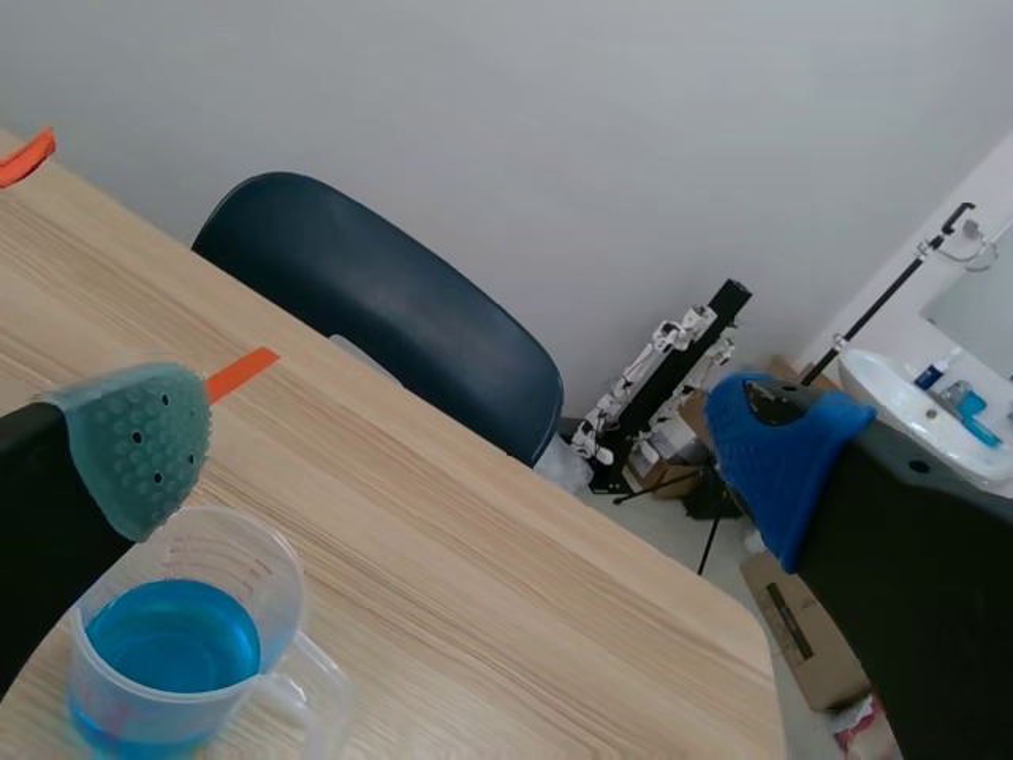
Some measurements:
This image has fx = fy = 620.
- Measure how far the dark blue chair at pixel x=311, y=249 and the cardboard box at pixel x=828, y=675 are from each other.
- It comes to 1801 millimetres.
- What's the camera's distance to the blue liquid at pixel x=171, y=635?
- 307 millimetres, roughly.
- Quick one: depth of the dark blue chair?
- I'd say 670 millimetres.
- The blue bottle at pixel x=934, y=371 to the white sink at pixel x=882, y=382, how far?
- Looks like 307 millimetres.
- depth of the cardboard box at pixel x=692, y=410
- 2060 millimetres.
